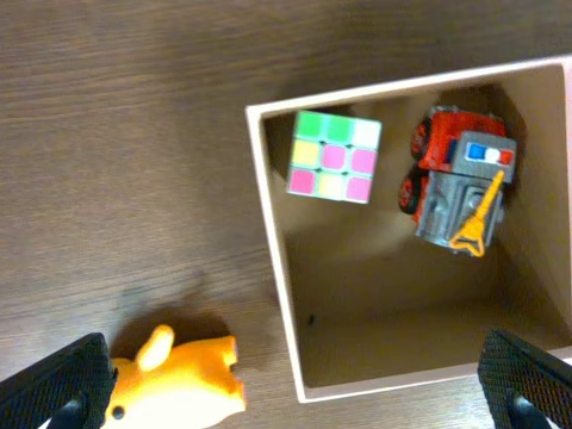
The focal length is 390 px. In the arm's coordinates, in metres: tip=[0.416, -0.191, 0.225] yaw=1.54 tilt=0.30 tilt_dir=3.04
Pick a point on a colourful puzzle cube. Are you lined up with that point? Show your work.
Colourful puzzle cube: at (335, 148)
Where the gripper would land: (294, 212)
Gap right in the image ~ 0.026 m
Gap up in the image ~ 0.053 m
Image right, in the arm's axes = (cos(yaw), sin(yaw)) = (cos(1.54), sin(1.54)) = (0.031, 1.000)
Image up, in the arm's axes = (-sin(yaw), cos(yaw)) = (-1.000, 0.031)
Move = gap right * image right + gap up * image up = 0.026 * (0.031, 1.000) + 0.053 * (-1.000, 0.031) = (-0.052, 0.028) m
Target = tip + move = (0.416, -0.191) + (-0.052, 0.028) = (0.364, -0.163) m
Length of the move = sqrt((-0.052)**2 + 0.028**2) = 0.059 m
Lined up (within 0.02 m)? 0.059 >= 0.02, so no
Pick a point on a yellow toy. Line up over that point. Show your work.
Yellow toy: at (178, 391)
Where the gripper would land: (294, 212)
Gap right in the image ~ -0.088 m
Gap up in the image ~ -0.132 m
Image right, in the arm's axes = (cos(yaw), sin(yaw)) = (cos(1.54), sin(1.54)) = (0.031, 1.000)
Image up, in the arm's axes = (-sin(yaw), cos(yaw)) = (-1.000, 0.031)
Move = gap right * image right + gap up * image up = -0.088 * (0.031, 1.000) + (-0.132) * (-1.000, 0.031) = (0.129, -0.092) m
Target = tip + move = (0.416, -0.191) + (0.129, -0.092) = (0.545, -0.283) m
Length of the move = sqrt(0.129**2 + (-0.092)**2) = 0.158 m
Lined up before moving (within 0.02 m)? 0.158 >= 0.02, so no
